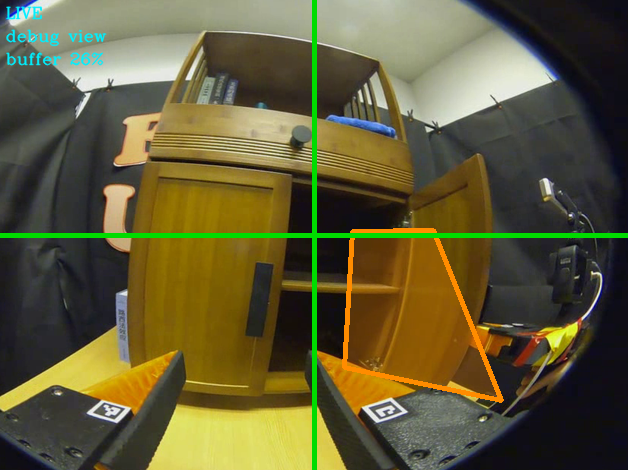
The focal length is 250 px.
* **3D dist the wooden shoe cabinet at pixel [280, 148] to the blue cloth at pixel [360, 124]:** 8.9 inches
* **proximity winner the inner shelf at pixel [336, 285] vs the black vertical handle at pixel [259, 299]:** the black vertical handle
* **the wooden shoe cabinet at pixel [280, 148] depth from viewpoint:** 16.7 inches
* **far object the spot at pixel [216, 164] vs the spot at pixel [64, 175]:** the spot at pixel [64, 175]
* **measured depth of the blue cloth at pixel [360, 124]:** 20.2 inches
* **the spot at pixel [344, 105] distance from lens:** 35.0 inches
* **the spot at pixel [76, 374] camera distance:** 11.1 inches
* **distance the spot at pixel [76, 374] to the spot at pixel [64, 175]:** 37.8 inches
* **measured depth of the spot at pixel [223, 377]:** 15.4 inches
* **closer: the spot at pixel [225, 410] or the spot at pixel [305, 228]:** the spot at pixel [225, 410]
